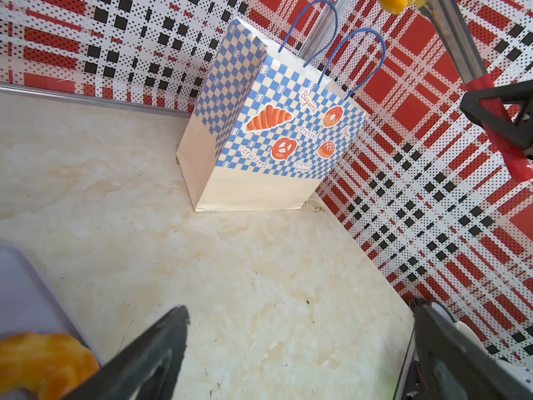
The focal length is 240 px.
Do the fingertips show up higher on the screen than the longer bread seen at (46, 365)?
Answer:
yes
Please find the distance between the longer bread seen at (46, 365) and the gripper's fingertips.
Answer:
25.2 centimeters
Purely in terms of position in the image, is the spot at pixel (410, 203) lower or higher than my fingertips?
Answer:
higher
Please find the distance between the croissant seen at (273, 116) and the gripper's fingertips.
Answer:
32.1 centimeters
